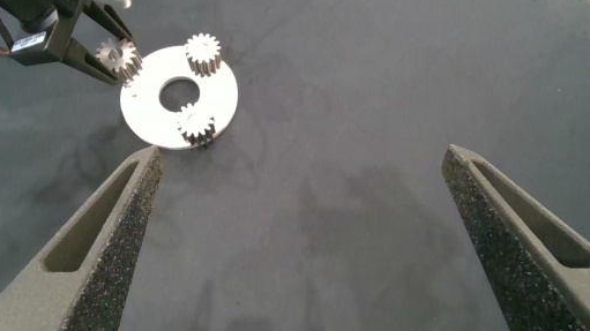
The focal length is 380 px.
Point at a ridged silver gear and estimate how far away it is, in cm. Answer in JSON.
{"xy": [119, 57], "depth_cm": 38.2}
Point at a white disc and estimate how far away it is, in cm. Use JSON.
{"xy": [165, 68], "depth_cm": 45.6}
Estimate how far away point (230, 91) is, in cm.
44.8
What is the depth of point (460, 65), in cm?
47.7
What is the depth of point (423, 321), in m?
0.37
